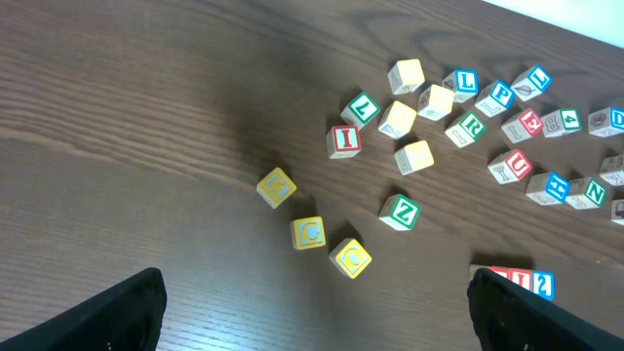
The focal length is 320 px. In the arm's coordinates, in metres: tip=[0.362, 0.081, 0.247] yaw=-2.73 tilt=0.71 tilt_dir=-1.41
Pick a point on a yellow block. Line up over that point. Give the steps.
Yellow block: pixel (306, 228)
Going straight down, the gripper lands at: (264, 258)
Offset right in the picture: about 0.040 m
Offset up in the picture: about 0.032 m
Picture right, in the arm's axes = (cos(yaw), sin(yaw)) = (cos(-2.73), sin(-2.73)) = (-0.916, -0.400)
Picture up, in the arm's axes = (-sin(yaw), cos(yaw)) = (0.400, -0.916)
Move = offset right * picture right + offset up * picture up = 0.040 * (-0.916, -0.400) + 0.032 * (0.400, -0.916) = (-0.024, -0.045) m
New position = tip + move = (0.362, 0.081) + (-0.024, -0.045) = (0.338, 0.036) m
Distance to move = sqrt((-0.024)^2 + (-0.045)^2) = 0.051 m
Already lined up (within 0.02 m)? 0.051 >= 0.02, so no
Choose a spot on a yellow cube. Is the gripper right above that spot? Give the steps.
Yellow cube: pixel (276, 188)
Going straight down, the gripper lands at: (264, 258)
Offset right in the picture: about 0.008 m
Offset up in the picture: about 0.071 m
Picture right, in the arm's axes = (cos(yaw), sin(yaw)) = (cos(-2.73), sin(-2.73)) = (-0.916, -0.400)
Picture up, in the arm's axes = (-sin(yaw), cos(yaw)) = (0.400, -0.916)
Move = offset right * picture right + offset up * picture up = 0.008 * (-0.916, -0.400) + 0.071 * (0.400, -0.916) = (0.021, -0.068) m
New position = tip + move = (0.362, 0.081) + (0.021, -0.068) = (0.383, 0.013) m
Distance to move = sqrt(0.021^2 + (-0.068)^2) = 0.071 m
Lined up (within 0.02 m)? 0.071 >= 0.02, so no
